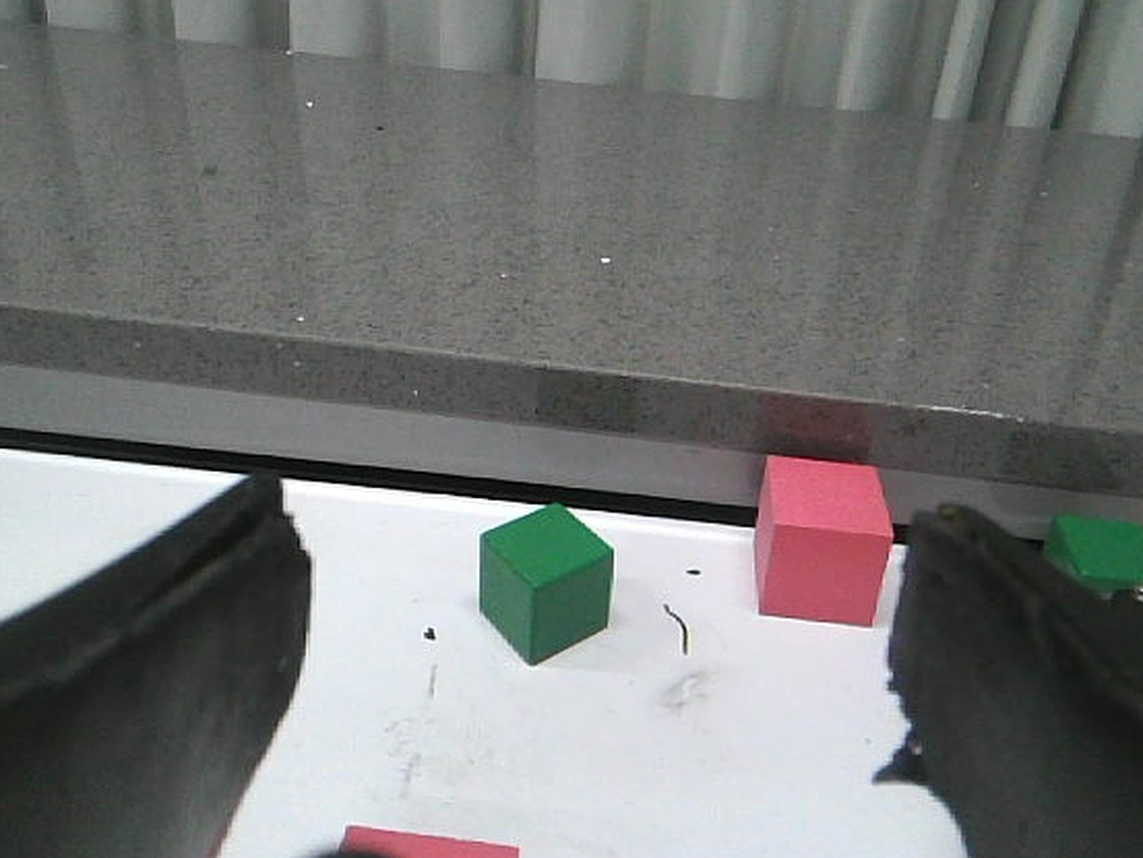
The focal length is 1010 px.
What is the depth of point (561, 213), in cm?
75.6
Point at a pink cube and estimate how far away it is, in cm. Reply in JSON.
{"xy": [825, 534], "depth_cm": 50.4}
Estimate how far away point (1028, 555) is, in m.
0.091
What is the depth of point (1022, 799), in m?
0.085
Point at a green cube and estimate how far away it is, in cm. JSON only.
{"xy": [546, 581], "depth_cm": 47.1}
